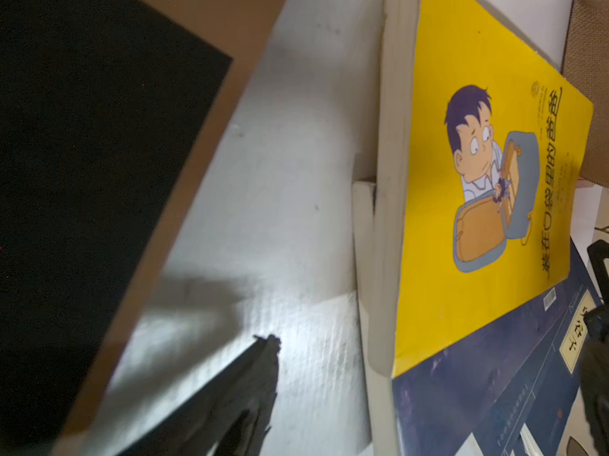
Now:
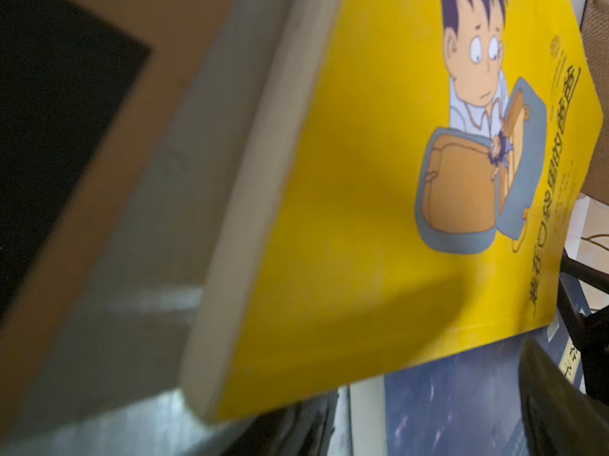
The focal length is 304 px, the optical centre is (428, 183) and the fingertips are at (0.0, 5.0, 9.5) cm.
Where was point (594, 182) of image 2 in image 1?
[590, 165]
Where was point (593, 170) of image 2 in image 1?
[588, 155]
